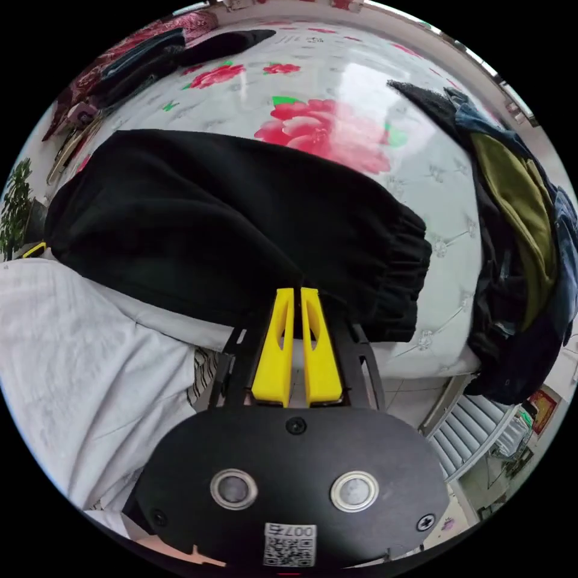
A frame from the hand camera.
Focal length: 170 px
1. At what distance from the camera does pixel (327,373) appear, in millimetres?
66 mm from the camera.
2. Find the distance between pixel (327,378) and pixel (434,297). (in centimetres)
Just about 24.9 cm.
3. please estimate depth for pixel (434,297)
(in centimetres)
Estimated at 20.2 cm.
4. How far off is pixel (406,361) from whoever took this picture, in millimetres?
Somewhere near 214 mm.
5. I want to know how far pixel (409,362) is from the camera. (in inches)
8.4 in from the camera.
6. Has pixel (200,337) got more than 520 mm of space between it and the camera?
no
